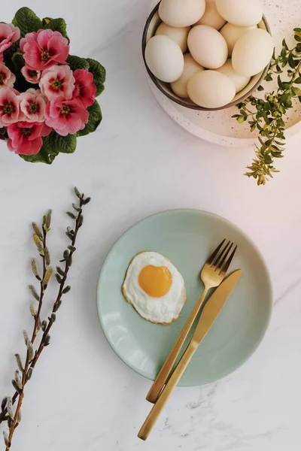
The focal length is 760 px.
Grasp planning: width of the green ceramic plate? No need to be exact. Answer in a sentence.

The real width of the green ceramic plate is roughly 20cm.

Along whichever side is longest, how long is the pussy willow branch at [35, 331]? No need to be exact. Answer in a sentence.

Physically, the pussy willow branch at [35, 331] is about 28cm in length.

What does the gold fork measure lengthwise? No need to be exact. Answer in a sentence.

Based on the photo, the length of the gold fork is estimated at 21cm.

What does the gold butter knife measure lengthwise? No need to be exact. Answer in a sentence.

At its longest, the gold butter knife measures roughly 22cm.

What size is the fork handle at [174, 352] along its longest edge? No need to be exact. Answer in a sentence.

Taking its longest dimension, the fork handle at [174, 352] measures about 15cm.

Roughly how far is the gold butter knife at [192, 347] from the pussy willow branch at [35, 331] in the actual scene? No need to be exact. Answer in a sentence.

As the crow flies, the gold butter knife at [192, 347] to the pussy willow branch at [35, 331] is 18cm.

